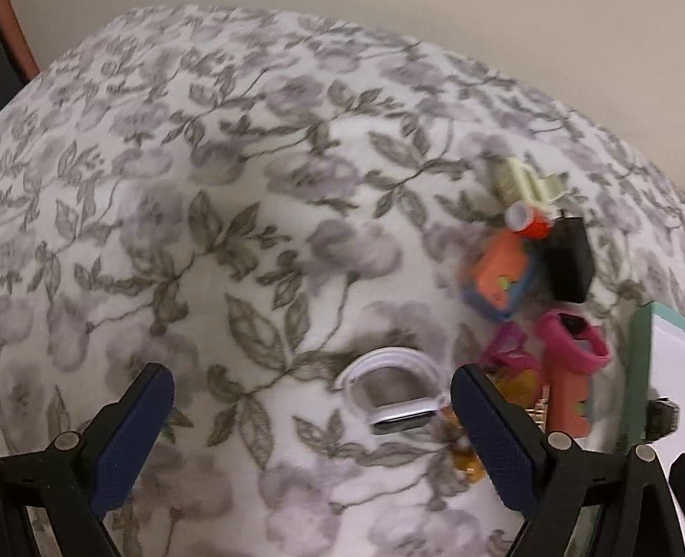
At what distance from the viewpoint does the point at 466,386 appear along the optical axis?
10.5cm

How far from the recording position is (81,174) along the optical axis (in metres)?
0.267

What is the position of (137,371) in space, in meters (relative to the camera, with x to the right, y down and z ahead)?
(-0.134, 0.063, 0.199)

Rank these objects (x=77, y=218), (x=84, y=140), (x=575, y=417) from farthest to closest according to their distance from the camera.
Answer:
(x=84, y=140)
(x=77, y=218)
(x=575, y=417)

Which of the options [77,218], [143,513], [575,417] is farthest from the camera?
[77,218]

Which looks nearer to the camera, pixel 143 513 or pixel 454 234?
pixel 143 513

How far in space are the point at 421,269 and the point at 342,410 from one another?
10.9 centimetres

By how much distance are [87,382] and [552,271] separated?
13.39 inches

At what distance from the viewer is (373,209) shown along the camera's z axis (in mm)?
260

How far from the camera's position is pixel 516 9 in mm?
295

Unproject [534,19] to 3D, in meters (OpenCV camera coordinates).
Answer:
(0.243, -0.307, 0.294)

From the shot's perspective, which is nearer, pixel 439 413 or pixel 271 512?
pixel 271 512

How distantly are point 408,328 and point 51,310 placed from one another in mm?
272

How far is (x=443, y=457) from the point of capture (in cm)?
19.1

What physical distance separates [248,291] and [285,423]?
8.9cm

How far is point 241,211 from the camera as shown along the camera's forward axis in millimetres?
251

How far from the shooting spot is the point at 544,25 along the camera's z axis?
11.57 inches

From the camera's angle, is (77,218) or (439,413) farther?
(77,218)

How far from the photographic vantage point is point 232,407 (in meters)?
0.197

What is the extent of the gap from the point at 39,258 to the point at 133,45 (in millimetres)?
373

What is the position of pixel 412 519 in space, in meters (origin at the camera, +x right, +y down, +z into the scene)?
(0.046, 0.145, 0.174)

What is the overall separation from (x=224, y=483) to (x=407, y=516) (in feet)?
0.367

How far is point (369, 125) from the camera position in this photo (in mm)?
298
